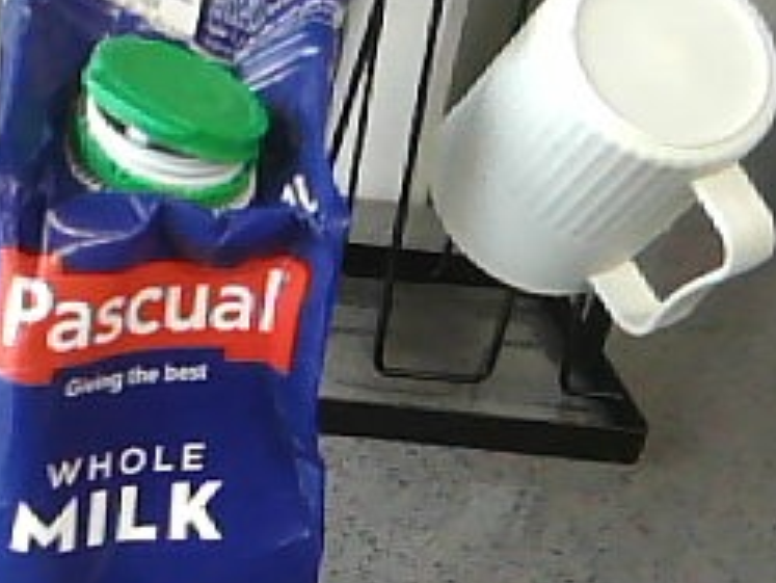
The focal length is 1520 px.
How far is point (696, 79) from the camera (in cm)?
45.1
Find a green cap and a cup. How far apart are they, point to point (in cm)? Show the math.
Green cap: pixel (176, 95), depth ≈ 23.6 cm
Cup: pixel (618, 110), depth ≈ 44.3 cm
Gap across the image ≈ 12.7 cm
Depth gap = 44.3 − 23.6 = 20.7 cm
Total distance = √(gap across the image² + depth gap²) = √(12.7² + 20.7²) = 24.3 cm
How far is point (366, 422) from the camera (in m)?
0.52
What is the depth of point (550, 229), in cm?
48.7
